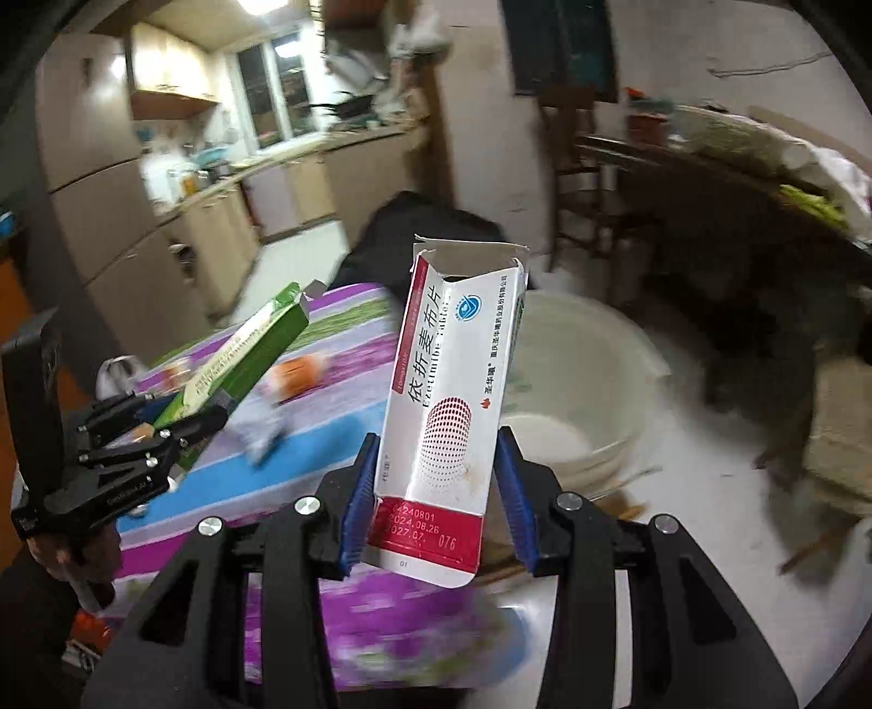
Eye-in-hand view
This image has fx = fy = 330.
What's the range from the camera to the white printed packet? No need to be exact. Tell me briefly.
It's about 14 centimetres away.

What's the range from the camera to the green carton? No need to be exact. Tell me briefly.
It's about 18 centimetres away.

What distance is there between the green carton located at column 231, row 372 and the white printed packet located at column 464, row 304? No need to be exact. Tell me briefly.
They're about 15 centimetres apart.

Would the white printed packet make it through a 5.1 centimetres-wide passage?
yes

